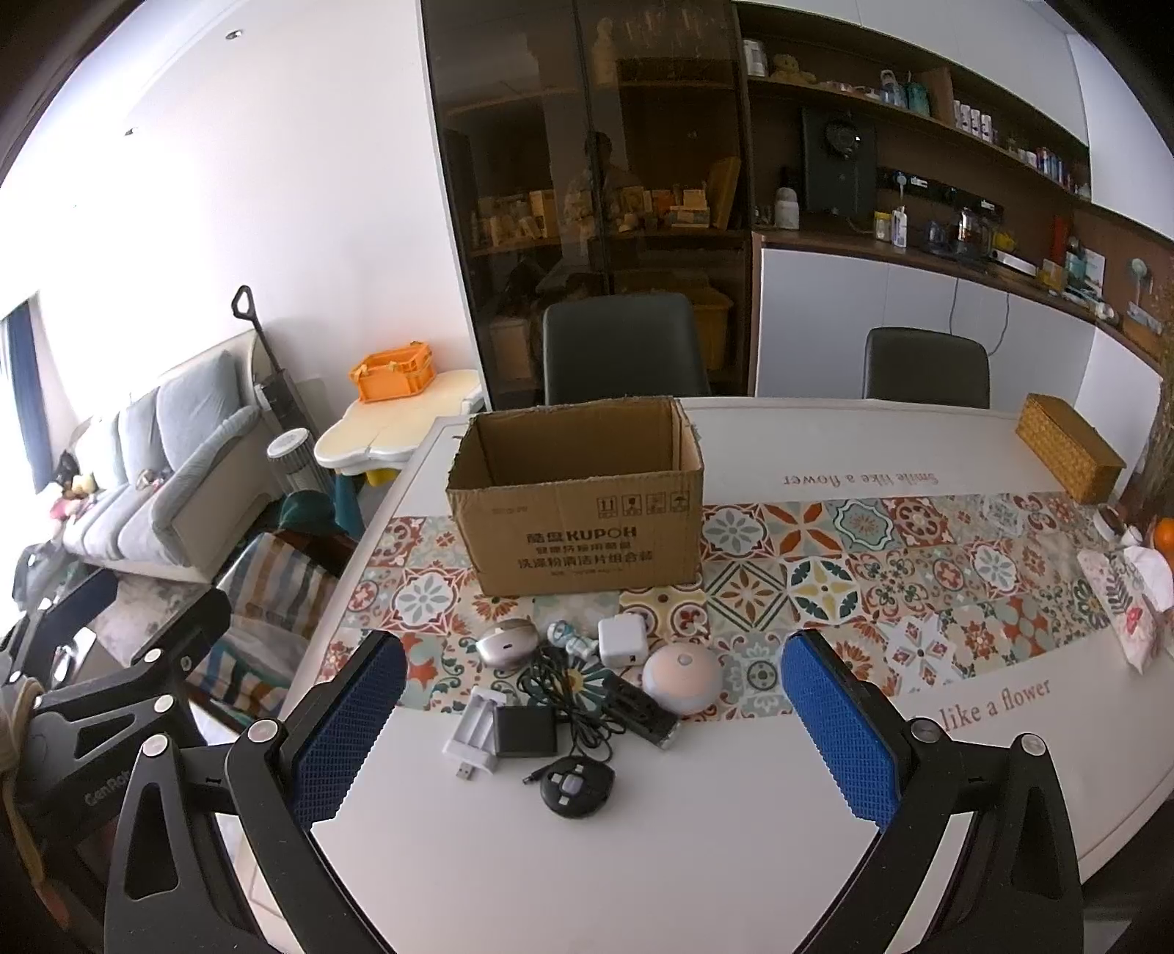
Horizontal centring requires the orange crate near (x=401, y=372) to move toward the right.
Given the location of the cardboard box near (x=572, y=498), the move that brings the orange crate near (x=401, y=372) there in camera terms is 27.0 inches right, 18.9 inches down and 43.6 inches back.
